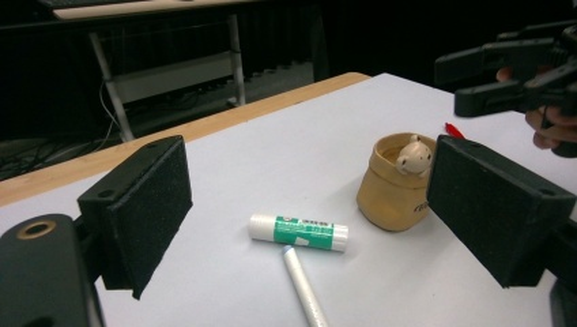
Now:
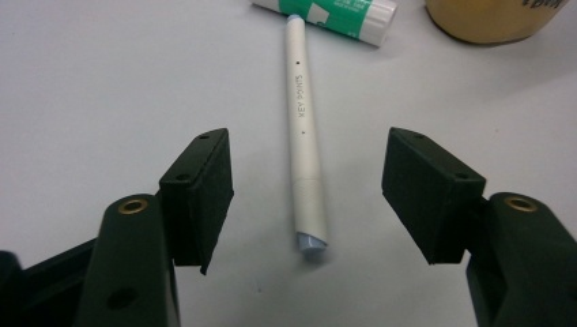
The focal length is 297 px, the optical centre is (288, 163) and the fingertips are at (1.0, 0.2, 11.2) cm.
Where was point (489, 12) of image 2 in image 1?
[398, 218]
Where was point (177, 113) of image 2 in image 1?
out of view
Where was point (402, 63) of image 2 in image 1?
[362, 259]
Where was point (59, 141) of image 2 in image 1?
out of view
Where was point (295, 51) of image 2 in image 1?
[299, 276]
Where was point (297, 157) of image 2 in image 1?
out of view
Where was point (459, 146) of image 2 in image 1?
[418, 314]
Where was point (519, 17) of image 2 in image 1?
[414, 216]
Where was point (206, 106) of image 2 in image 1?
out of view
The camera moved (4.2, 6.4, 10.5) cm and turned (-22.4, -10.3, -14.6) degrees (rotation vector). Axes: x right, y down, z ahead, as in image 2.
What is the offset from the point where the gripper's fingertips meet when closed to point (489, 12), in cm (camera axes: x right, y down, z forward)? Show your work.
Match in image 1: (398, 218)
Lens distortion: small
Corrected for the turn = (398, 218) rotated by (22.4, 10.3, 14.6) degrees = (458, 136)
Shift in y = 136 - 12 = 124 px
Pixels from centre = 136 - 163 = -27 px
Depth = (focal length * move down - pixels from centre * move ahead) / shift = (297 * 6.4 - (-27) * 10.5) / 124 = (1900.8 - (-283.5)) / 124 = 2184.3 / 124 = 17.6 cm
Right of the camera: about 12.1 cm
Down from the camera: about -9.1 cm
From the fingertips = (right, down, depth) - fingertips = (12.1, -9.1, 17.6) - (1.0, 0.2, 11.2) = (11.1, -9.3, 6.4) cm
Would the fingertips close on that exact spot? no
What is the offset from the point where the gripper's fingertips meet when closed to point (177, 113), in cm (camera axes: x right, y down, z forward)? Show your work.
Match in image 1: out of view, so can't triangulate
Estimated depth: about 15.5 cm
Right of the camera = (x - centre x) * depth / focal length = (177 - 288) * 15.5 / 297 = -5.8 cm
Down from the camera = (y - centre y) * depth / focal length = (113 - 163) * 15.5 / 297 = -2.6 cm
From the fingertips = (right, down, depth) - fingertips = (-5.8, -2.6, 15.5) - (1.0, 0.2, 11.2) = (-6.8, -2.8, 4.3) cm
Would the fingertips close on that exact spot? no
